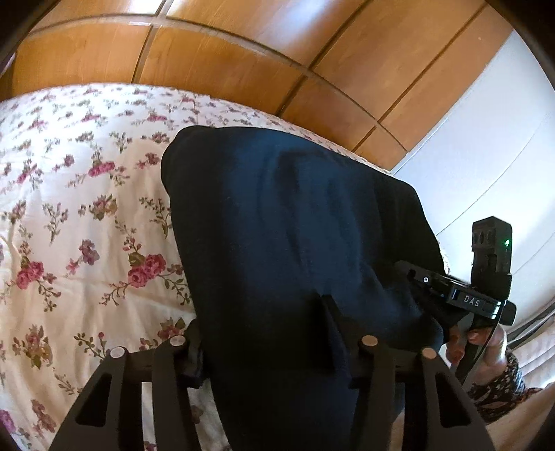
Question: Point (212, 146) or point (270, 68), farther from camera? Format: JSON
Answer: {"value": "point (270, 68)"}

Question: Point (110, 223) or point (248, 291), farther from camera? Format: JSON
Answer: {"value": "point (110, 223)"}

Question: Point (351, 136) or point (184, 189), farther from camera? Format: JSON
Answer: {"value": "point (351, 136)"}

Question: What depth would a depth sensor at the camera report for point (280, 252) (centimetres)? Format: JSON
Answer: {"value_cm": 11.7}

Question: Point (270, 68) to point (248, 291), how far (centimetres)? Format: JSON
Answer: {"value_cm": 51.2}

